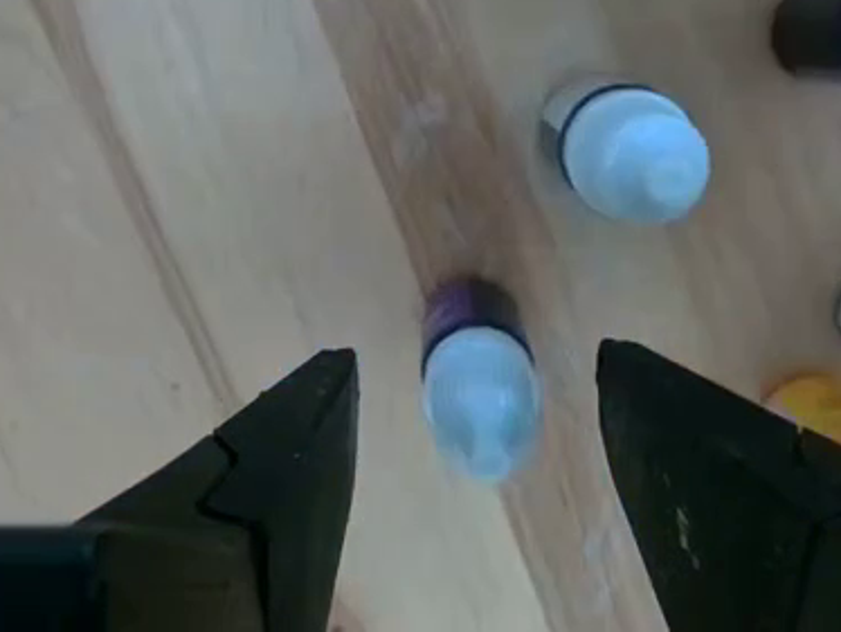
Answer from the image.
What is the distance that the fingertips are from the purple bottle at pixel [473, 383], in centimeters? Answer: Approximately 0.7 cm.
